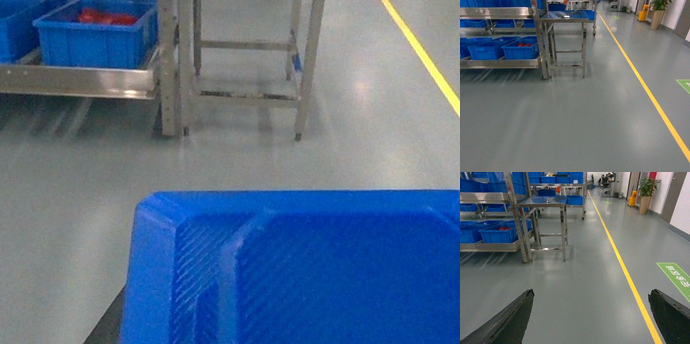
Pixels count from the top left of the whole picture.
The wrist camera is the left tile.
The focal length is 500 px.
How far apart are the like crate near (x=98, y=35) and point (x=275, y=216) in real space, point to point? Around 169.7 cm.
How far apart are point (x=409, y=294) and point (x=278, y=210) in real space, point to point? Around 2.0 cm.
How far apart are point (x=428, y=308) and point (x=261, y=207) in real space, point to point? Around 2.5 cm.
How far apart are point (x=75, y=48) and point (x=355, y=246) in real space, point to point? Around 174.4 cm.
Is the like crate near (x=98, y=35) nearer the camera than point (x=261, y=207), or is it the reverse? The nearer one is point (x=261, y=207).
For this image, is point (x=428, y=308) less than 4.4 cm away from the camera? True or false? False
